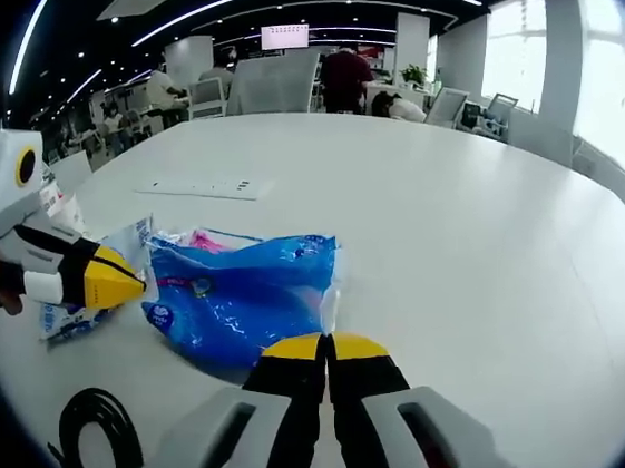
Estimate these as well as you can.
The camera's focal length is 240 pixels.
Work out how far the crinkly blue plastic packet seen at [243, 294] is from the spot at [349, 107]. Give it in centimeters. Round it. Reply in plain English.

The vector from the crinkly blue plastic packet seen at [243, 294] to the spot at [349, 107] has a length of 270 cm.

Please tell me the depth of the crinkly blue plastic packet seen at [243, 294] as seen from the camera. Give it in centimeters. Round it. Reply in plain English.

The estimated depth of the crinkly blue plastic packet seen at [243, 294] from the camera is 14 cm.

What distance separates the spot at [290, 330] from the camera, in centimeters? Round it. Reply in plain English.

The depth of the spot at [290, 330] is 13 cm.

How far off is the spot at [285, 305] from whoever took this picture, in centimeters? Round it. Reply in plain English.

The spot at [285, 305] appears at a camera distance of 14 cm.

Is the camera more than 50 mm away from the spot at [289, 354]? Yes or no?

Yes.

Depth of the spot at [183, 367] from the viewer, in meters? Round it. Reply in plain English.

The spot at [183, 367] lies at roughly 0.14 m from the camera.

